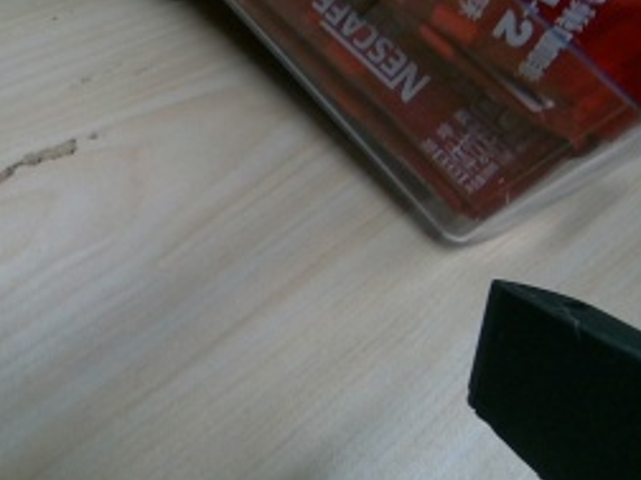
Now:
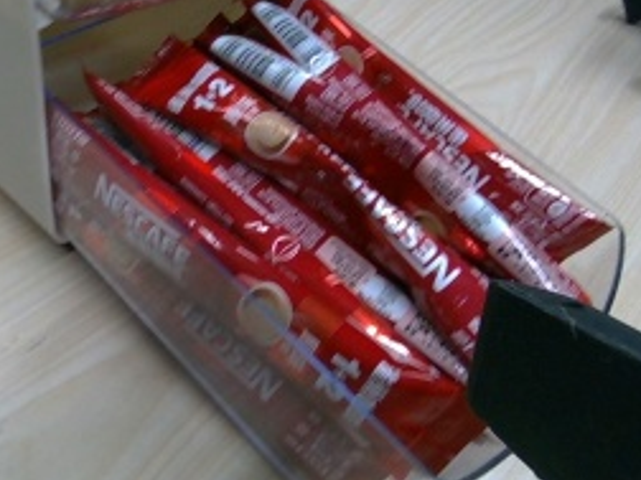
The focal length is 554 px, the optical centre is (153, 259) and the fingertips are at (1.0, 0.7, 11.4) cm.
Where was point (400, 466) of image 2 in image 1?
[600, 111]
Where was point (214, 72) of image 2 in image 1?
out of view
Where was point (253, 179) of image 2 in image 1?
out of view
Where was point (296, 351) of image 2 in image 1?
out of view
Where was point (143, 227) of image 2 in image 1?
out of view
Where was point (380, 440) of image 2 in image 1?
[571, 80]
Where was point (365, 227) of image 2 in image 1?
out of view
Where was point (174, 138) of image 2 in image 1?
out of view
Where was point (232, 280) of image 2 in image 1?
out of view
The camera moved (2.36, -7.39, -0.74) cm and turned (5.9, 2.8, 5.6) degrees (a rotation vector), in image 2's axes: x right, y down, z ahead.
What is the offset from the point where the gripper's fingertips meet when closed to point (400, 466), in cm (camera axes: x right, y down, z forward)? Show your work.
Match in image 1: (600, 111)
Lens distortion: small
Corrected for the turn = (600, 111) rotated by (-5.9, -2.8, -5.6) degrees = (534, 136)
Parallax in y = 136 - 466 = -330 px
Pixels from centre = 136 - 259 = -123 px
Depth = (focal length * move down - pixels from centre * move ahead) / parallax = (554 * (-7.39) - (-123) * (-0.74)) / (-330) = (-4094.06 - 91.02) / (-330) = -4185.08 / (-330) = 12.7 cm
Right of the camera = (x - centre x) * depth / focal length = (400 - 153) * 12.7 / 554 = 5.7 cm
Down from the camera = (y - centre y) * depth / focal length = (466 - 259) * 12.7 / 554 = 4.7 cm
From the fingertips = (right, down, depth) - fingertips = (5.7, 4.7, 12.7) - (1.0, 0.7, 11.4) = (4.7, 4.0, 1.3) cm
Between the fingers? no
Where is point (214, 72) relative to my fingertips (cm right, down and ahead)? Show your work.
Match in image 1: out of view, so can't triangulate
Estimated depth ~ 17.4 cm
Right of the camera = (x - centre x) * depth / focal length = (214 - 153) * 17.4 / 554 = 1.9 cm
Down from the camera = (y - centre y) * depth / focal length = (72 - 259) * 17.4 / 554 = -5.9 cm
From the fingertips = (right, down, depth) - fingertips = (1.9, -5.9, 17.4) - (1.0, 0.7, 11.4) = (0.9, -6.6, 6.0) cm
Between the fingers? no
